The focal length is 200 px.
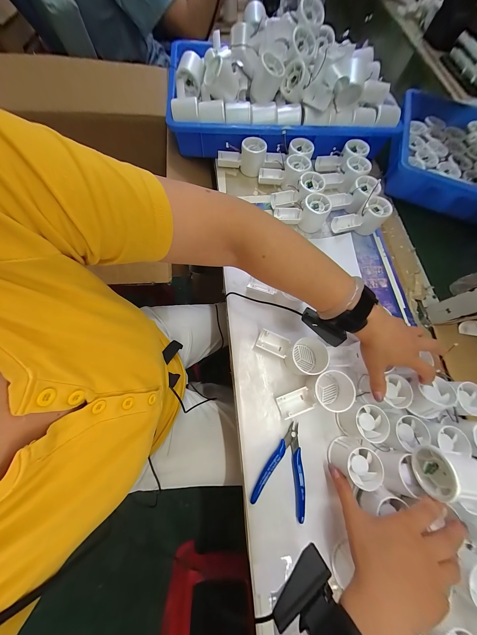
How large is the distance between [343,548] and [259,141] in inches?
29.99

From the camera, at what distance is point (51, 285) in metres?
0.15

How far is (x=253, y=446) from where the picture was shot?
32.1cm

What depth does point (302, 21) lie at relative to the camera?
0.44 metres

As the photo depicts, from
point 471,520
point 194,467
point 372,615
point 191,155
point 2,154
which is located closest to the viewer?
point 2,154

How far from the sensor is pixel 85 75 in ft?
2.00

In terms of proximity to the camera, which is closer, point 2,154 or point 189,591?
point 2,154

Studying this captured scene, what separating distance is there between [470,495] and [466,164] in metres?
0.73

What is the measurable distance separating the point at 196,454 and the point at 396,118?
92.1 centimetres

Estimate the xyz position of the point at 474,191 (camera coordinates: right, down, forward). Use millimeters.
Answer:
(528, -282, 449)

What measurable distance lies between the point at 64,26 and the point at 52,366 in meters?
0.99

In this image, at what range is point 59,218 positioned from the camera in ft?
0.44

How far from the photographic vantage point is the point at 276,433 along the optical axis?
32.4 centimetres

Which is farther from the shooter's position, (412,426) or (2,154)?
(412,426)

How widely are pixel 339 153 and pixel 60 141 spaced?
0.60 meters

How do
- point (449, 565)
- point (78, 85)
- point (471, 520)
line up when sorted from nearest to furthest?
point (449, 565) → point (471, 520) → point (78, 85)

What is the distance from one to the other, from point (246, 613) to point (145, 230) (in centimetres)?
104.5

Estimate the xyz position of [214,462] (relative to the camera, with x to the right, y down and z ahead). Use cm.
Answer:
(-5.0, 30.5, 42.0)

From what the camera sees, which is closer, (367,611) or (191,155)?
(367,611)

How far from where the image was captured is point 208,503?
88.3 cm

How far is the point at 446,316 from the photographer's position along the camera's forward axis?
0.38 metres

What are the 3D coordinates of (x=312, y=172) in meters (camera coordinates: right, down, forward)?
(0.164, -0.323, 0.447)

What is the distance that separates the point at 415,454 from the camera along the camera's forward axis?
278mm
